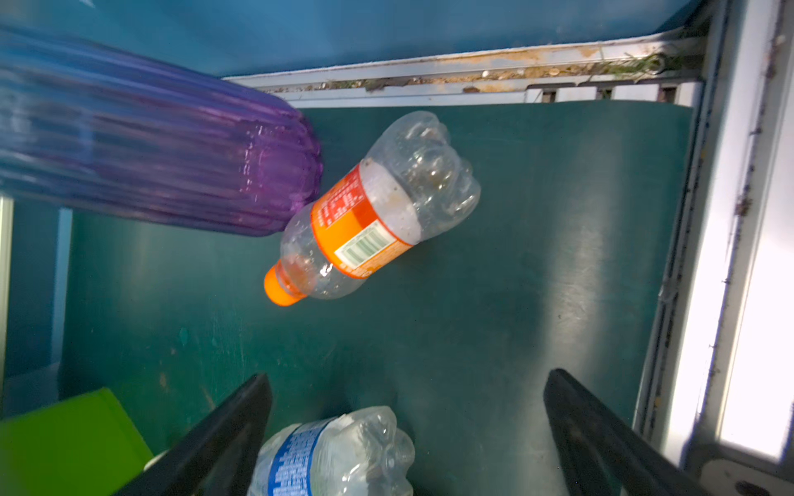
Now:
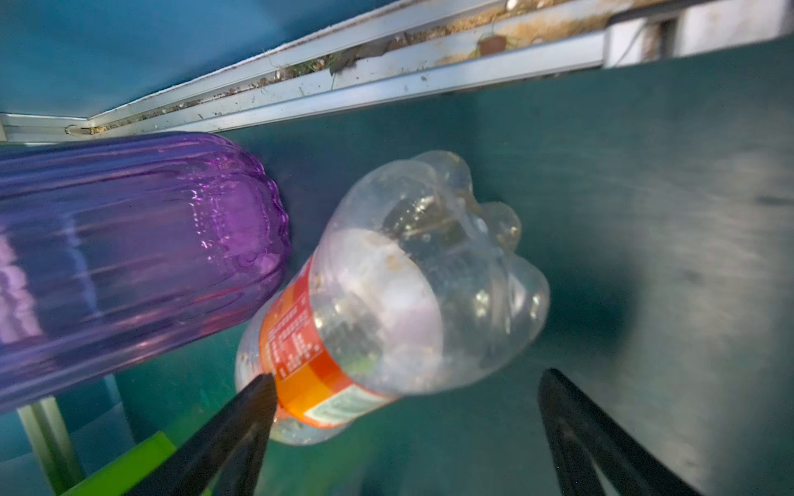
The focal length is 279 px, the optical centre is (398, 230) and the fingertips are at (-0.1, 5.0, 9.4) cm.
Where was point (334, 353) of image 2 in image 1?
[371, 199]
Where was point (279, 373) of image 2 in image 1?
[325, 223]
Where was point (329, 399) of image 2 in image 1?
[358, 235]
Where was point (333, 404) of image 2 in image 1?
[358, 240]
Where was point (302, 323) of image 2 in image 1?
[352, 187]
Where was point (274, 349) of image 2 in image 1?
[325, 210]
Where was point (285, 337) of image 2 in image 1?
[337, 199]
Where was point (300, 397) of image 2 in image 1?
[336, 238]
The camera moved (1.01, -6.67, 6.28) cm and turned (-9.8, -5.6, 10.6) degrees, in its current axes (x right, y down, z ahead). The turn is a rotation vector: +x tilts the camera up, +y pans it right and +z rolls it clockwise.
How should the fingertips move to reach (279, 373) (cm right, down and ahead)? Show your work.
Same point in image 1: (325, 223)
Lens distortion: small
Corrected for the turn = (325, 223) rotated by (9.8, 5.6, -10.6) degrees = (348, 187)
Shift in y = 187 − 373 = -186 px
Pixels from centre = 187 − 230 = -43 px
Depth = (focal length × move down − pixels from centre × move ahead) / shift = (279 × (-6.67) − (-43) × 6.28) / (-186) = (-1860.93 − (-270.04)) / (-186) = -1590.89 / (-186) = 8.6 cm
Right of the camera ≈ -3.7 cm
Down from the camera ≈ 4.1 cm
Offset = (right, down, depth) − fingertips = (-3.7, 4.1, 8.6) − (-0.1, 5.0, 9.4) = (-3.6, -0.9, -0.8) cm
If I closed now, would that point be between the fingertips? maybe
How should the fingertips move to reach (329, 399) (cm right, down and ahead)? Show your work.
Same point in image 1: (358, 235)
Lens distortion: small
Corrected for the turn = (358, 235) rotated by (9.8, 5.6, -10.6) degrees = (382, 192)
Shift in y = 192 − 399 = -207 px
Pixels from centre = 192 − 230 = -38 px
Depth = (focal length × move down − pixels from centre × move ahead) / shift = (279 × (-6.67) − (-38) × 6.28) / (-207) = (-1860.93 − (-238.64)) / (-207) = -1622.29 / (-207) = 7.8 cm
Right of the camera ≈ -1.9 cm
Down from the camera ≈ 4.5 cm
Offset = (right, down, depth) − fingertips = (-1.9, 4.5, 7.8) − (-0.1, 5.0, 9.4) = (-1.8, -0.5, -1.6) cm
If I closed now, would that point be between the fingertips? maybe
